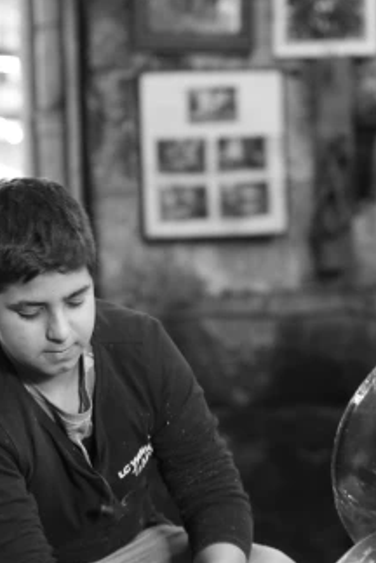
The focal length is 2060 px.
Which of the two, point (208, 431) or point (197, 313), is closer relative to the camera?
point (208, 431)

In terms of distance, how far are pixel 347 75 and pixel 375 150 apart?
0.29 meters

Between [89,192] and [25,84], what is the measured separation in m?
0.46

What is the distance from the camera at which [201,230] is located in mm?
7308

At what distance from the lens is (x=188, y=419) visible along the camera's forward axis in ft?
12.0

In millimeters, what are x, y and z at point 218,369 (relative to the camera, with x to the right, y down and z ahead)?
(108, 312, 7321)

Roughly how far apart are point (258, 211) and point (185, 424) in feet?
12.3

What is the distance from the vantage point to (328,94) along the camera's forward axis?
741cm

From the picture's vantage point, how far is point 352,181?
24.4ft

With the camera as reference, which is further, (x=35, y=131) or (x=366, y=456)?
(x=35, y=131)

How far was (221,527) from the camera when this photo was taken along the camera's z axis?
3.55m

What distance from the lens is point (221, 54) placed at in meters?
7.31

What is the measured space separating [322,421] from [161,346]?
12.4 ft

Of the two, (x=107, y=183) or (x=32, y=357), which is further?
(x=107, y=183)

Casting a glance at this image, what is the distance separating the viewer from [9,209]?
3.37 m

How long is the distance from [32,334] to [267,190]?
4082 millimetres

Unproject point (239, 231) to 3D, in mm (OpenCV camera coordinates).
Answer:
(182, -176, 7362)

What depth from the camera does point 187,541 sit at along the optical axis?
12.2 ft

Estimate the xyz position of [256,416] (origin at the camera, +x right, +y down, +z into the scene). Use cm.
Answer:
(25, 48, 737)

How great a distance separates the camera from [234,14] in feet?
24.0

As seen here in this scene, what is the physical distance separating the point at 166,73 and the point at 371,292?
1082 mm
